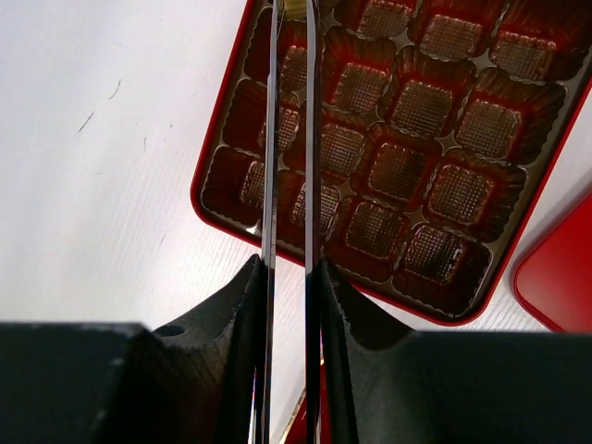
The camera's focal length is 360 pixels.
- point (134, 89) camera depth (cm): 29.7
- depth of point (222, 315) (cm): 8.5
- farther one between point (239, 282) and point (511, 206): point (511, 206)
